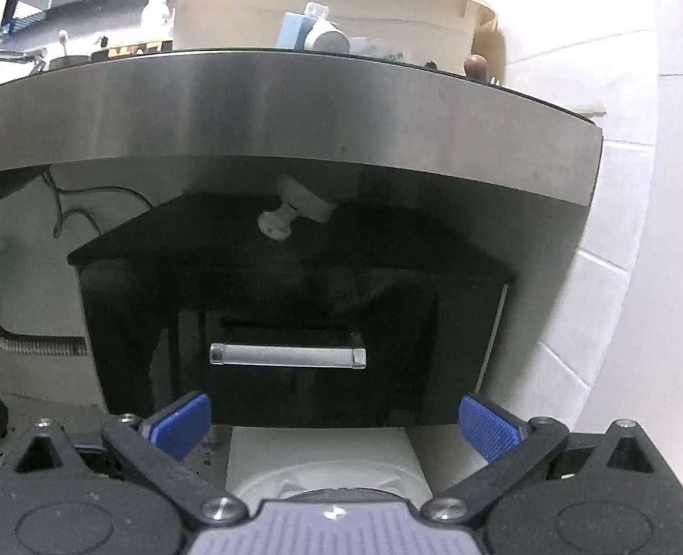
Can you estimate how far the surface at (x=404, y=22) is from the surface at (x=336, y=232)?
0.288 m.
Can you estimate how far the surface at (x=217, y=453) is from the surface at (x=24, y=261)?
0.689 m.
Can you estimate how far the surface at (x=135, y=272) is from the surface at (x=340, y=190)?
0.519 m.
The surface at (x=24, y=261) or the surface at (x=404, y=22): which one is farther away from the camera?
The surface at (x=24, y=261).
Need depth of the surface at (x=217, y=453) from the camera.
0.830 m.
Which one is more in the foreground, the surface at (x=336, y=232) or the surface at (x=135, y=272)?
The surface at (x=135, y=272).
